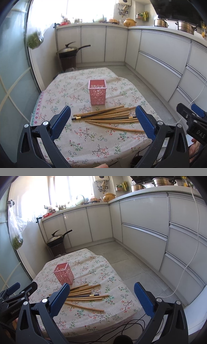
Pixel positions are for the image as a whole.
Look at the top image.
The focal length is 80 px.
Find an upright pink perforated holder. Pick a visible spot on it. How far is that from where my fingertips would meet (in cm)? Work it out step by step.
Where the fingertips would meet: pixel (103, 105), depth ≈ 13.1 cm
Upright pink perforated holder: pixel (97, 93), depth ≈ 33.5 cm
Ahead = object depth - fingertip depth = 33.5 - 13.1 = 20.4 cm
Right of the fingertips ≈ -2.4 cm
Down from the fingertips ≈ 0.5 cm
Total distance = √(ahead² + right² + down²) = √(20.4² + (-2.4)² + 0.5²) = 20.5 cm
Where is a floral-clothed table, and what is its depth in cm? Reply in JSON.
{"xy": [82, 140], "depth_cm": 22.4}
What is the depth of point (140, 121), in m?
0.090
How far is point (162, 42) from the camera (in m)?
0.567
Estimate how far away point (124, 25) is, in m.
1.087
